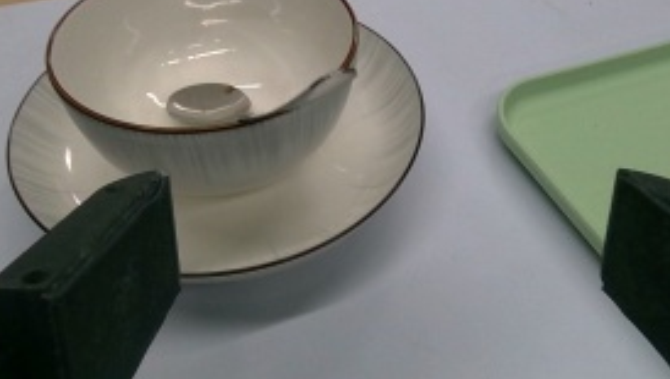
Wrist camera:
At which pixel can you see the bowl, and how far away, in centimeters? Answer "skip" if you can't see it. [199, 72], 24 centimetres
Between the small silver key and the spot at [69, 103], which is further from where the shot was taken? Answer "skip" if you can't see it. skip
Find a white spoon and give the pixel. Answer "skip" if you can't see it. [221, 99]
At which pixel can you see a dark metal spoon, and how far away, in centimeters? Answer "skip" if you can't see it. skip
